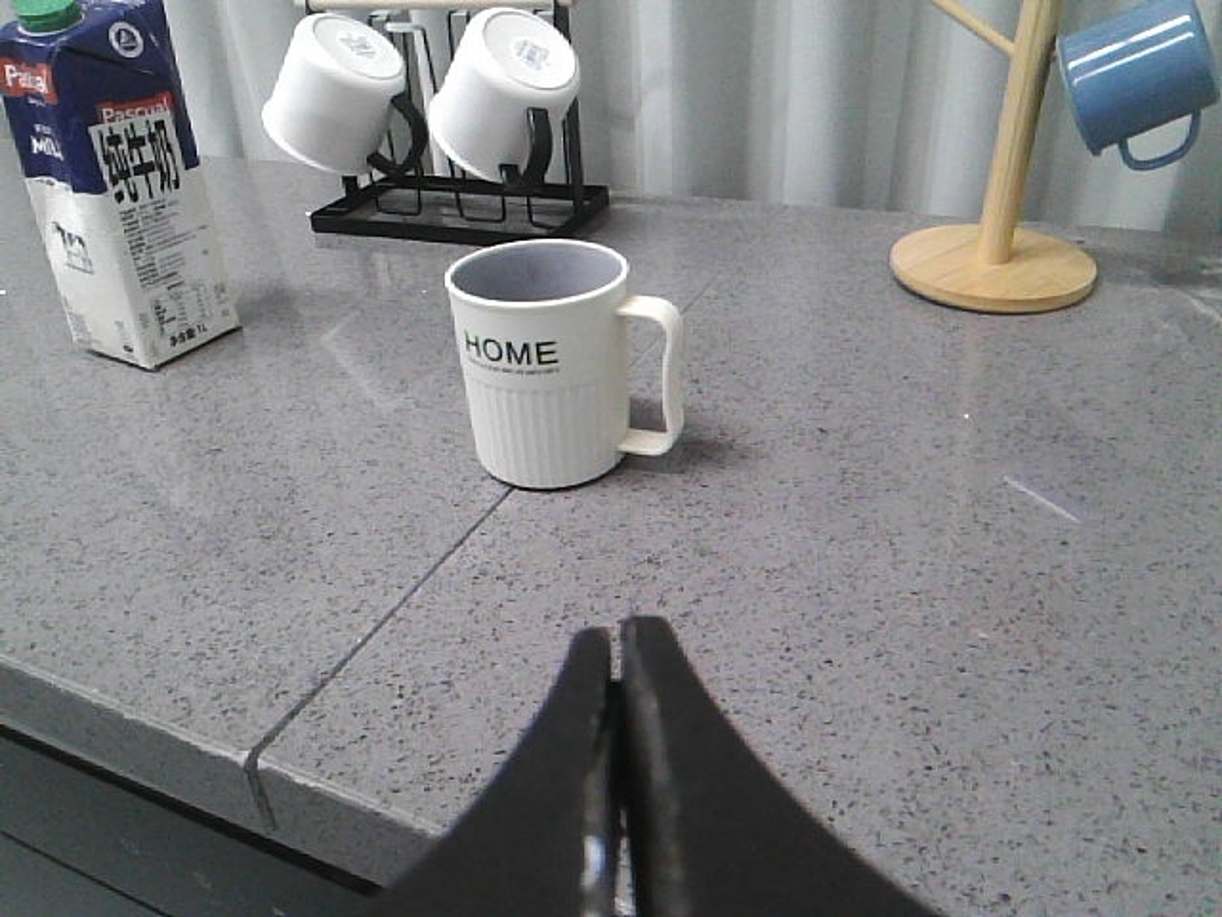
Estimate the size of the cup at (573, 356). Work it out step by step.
Actual size ≈ 11.6 cm
Edges: (552, 239), (596, 477)
Size in pixels = √((596 - 552)² + (477 - 239)²) = 242 px
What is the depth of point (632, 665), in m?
0.100
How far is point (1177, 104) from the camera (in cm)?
52.0
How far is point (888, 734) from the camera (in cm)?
31.2
